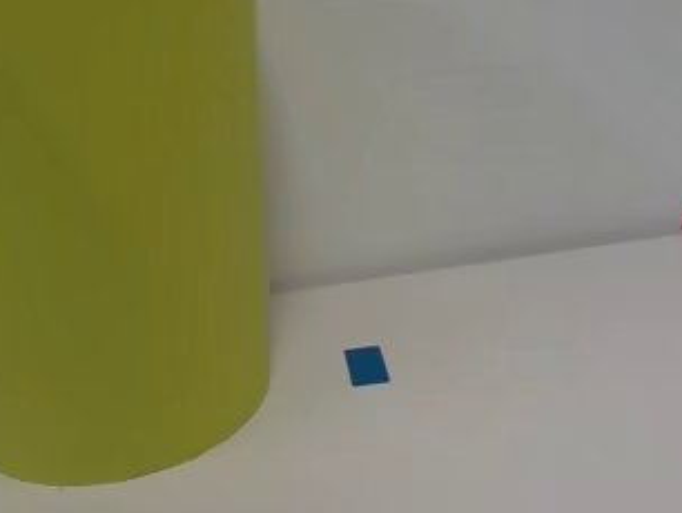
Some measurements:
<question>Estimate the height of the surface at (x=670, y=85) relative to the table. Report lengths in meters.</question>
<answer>0.09</answer>
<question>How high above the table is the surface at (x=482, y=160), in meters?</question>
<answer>0.06</answer>
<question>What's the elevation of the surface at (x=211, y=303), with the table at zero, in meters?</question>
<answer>0.07</answer>
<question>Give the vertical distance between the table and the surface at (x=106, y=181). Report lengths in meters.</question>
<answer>0.14</answer>
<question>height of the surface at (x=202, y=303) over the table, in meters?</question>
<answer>0.07</answer>
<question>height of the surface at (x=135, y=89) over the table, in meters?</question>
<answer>0.17</answer>
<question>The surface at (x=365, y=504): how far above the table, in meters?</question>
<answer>0.00</answer>
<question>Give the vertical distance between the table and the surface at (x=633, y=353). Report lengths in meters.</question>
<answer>0.00</answer>
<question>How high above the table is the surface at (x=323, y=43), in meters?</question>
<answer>0.14</answer>
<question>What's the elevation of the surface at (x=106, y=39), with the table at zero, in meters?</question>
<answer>0.19</answer>
